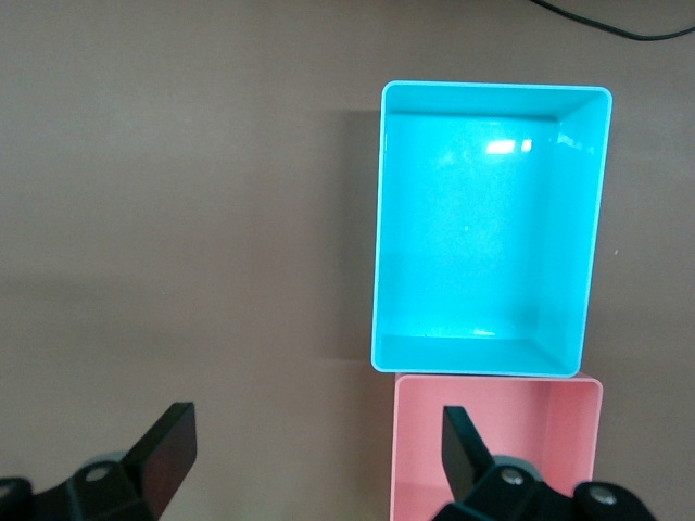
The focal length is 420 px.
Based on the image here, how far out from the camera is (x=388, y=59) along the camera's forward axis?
531 mm

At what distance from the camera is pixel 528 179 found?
550mm

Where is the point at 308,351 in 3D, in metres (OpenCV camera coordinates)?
(-0.058, 0.125, 0.590)

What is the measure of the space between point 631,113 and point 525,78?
0.145 m

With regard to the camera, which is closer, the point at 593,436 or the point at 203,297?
the point at 593,436

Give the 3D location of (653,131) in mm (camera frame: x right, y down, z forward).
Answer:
(391, -168, 537)

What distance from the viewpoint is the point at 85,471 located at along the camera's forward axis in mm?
105

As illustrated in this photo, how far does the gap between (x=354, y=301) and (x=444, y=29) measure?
0.368 meters

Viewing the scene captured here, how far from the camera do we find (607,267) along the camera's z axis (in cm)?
56.4

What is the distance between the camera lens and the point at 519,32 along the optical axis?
52.3 centimetres

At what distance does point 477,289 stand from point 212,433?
43.3cm

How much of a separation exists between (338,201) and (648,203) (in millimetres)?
411

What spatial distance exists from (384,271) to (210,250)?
24.0 cm

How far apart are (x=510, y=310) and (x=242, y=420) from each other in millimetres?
412

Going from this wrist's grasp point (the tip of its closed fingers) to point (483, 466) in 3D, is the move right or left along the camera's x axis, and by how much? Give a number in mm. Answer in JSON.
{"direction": "right", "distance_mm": 47}

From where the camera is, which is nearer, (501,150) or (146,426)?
(501,150)

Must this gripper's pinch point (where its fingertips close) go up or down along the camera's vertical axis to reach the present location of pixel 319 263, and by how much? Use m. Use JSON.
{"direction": "up", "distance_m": 0.058}

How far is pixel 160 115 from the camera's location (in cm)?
54.6

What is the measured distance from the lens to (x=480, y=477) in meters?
0.111

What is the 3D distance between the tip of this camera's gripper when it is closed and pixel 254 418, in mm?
490

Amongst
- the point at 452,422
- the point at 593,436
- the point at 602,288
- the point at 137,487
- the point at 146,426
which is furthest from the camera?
the point at 146,426

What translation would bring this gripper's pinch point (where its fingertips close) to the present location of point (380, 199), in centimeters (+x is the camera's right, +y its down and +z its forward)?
(4.4, -12.8, 29.3)

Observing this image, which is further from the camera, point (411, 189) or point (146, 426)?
point (146, 426)

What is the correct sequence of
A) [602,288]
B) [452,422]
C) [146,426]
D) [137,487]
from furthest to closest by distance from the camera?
[146,426] > [602,288] > [452,422] > [137,487]

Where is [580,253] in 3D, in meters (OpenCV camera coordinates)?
(0.265, -0.010, 0.481)

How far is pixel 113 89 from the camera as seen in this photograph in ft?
1.780

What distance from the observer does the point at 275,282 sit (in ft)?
1.891
